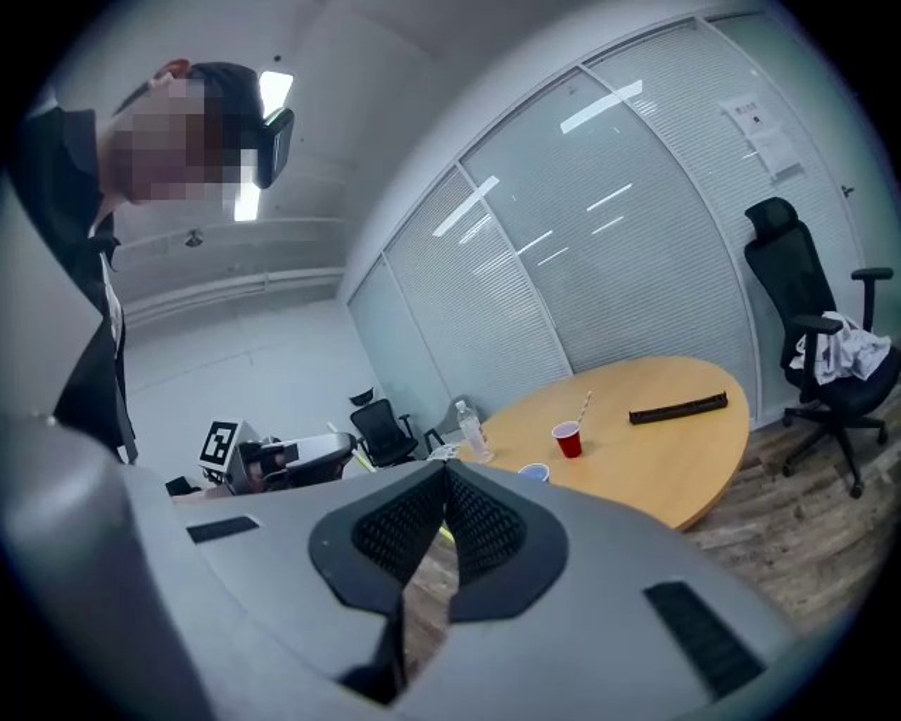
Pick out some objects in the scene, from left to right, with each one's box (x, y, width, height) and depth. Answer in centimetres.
- black office chair: [351, 399, 67, 69]; 242.7 cm
- white cloth: [427, 442, 36, 18]; 159.3 cm
- clear plastic bottle: [456, 400, 38, 63]; 67.3 cm
- blue cup: [518, 463, 32, 20]; 41.1 cm
- red plastic cup: [552, 421, 29, 37]; 51.1 cm

